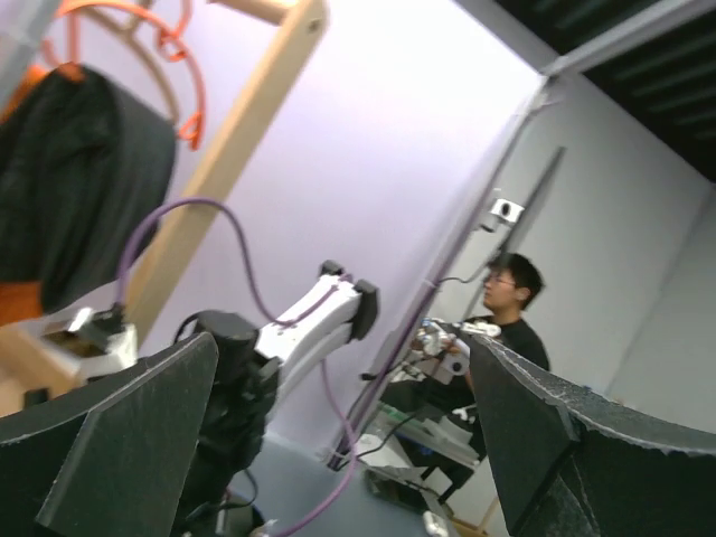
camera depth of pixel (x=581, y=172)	8.4 feet
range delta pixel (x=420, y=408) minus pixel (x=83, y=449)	5.0 feet
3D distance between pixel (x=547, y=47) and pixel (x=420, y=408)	6.3 feet
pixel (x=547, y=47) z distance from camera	7.3 feet
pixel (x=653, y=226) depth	8.8 feet
